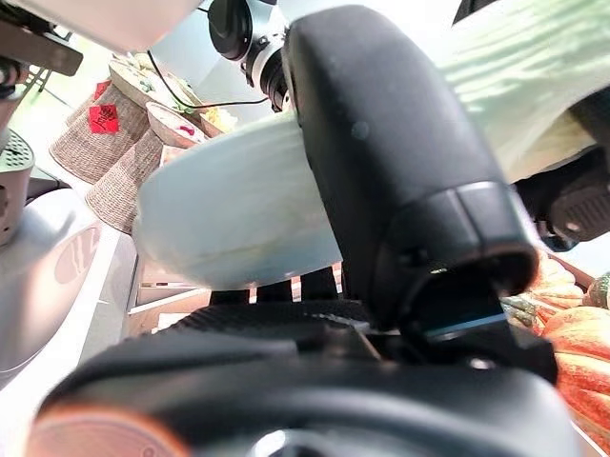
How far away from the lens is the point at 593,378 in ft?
0.94

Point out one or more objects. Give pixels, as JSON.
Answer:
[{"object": "cabbage", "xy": [229, 209]}]
